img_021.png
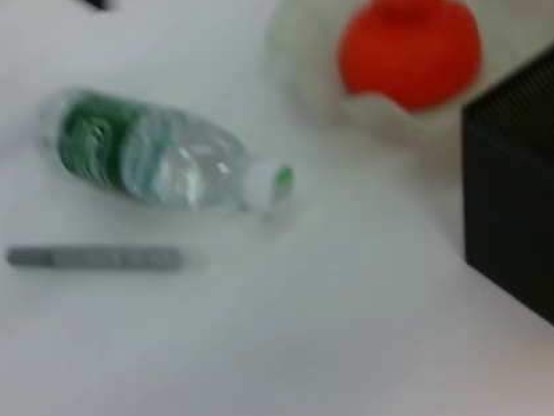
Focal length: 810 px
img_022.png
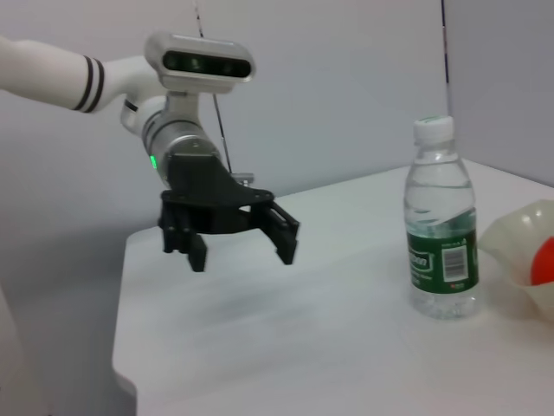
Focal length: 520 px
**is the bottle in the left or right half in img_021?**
Left.

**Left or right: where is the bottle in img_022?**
Right.

